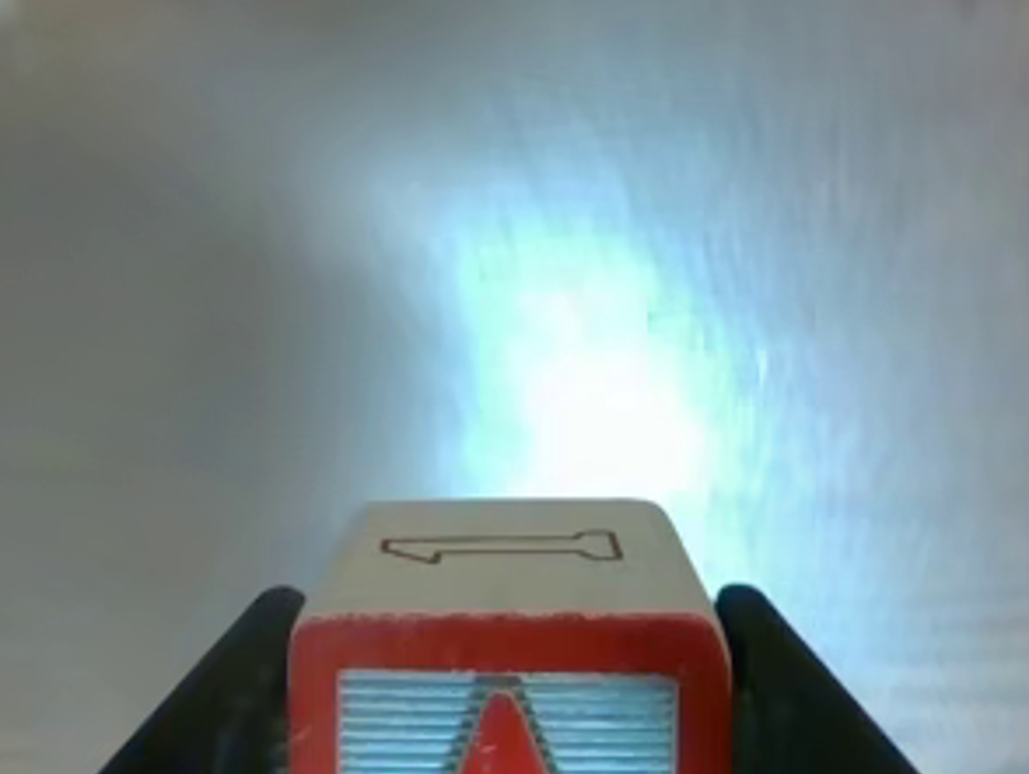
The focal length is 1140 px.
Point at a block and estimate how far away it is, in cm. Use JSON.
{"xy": [505, 695], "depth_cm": 7.6}
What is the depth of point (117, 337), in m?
0.206
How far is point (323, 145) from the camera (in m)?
0.187
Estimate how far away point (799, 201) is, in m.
0.189
